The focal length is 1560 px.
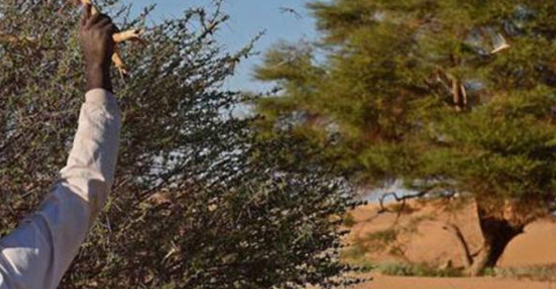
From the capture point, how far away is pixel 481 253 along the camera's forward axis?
33.4 m

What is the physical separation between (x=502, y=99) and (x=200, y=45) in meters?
23.6

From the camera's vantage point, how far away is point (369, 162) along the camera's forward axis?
31493mm

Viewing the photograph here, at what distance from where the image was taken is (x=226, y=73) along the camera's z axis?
6.78 m

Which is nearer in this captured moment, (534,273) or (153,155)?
(153,155)

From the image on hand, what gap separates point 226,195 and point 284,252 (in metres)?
0.40

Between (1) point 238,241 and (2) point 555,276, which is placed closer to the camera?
(1) point 238,241

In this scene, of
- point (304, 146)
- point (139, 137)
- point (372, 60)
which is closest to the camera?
point (139, 137)

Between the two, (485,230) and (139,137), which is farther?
(485,230)

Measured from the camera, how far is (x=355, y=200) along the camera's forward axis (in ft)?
26.9

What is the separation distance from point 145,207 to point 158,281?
0.30 m

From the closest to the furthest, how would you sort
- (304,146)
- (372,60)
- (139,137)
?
(139,137)
(304,146)
(372,60)

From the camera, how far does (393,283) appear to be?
25952 millimetres

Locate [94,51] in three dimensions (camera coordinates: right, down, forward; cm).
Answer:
(-38, -19, 324)

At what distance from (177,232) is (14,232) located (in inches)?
136

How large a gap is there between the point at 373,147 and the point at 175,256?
84.0 ft

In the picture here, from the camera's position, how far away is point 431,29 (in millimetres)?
32358

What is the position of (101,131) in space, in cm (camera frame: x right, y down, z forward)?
(-35, -3, 310)

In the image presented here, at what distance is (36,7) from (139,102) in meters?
0.61

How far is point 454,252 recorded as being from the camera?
42837 millimetres

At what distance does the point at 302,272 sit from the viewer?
7146mm

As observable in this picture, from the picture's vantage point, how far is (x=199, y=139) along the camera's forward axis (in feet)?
21.7

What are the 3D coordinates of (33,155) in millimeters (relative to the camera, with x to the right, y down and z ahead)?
(-876, 39, 5586)
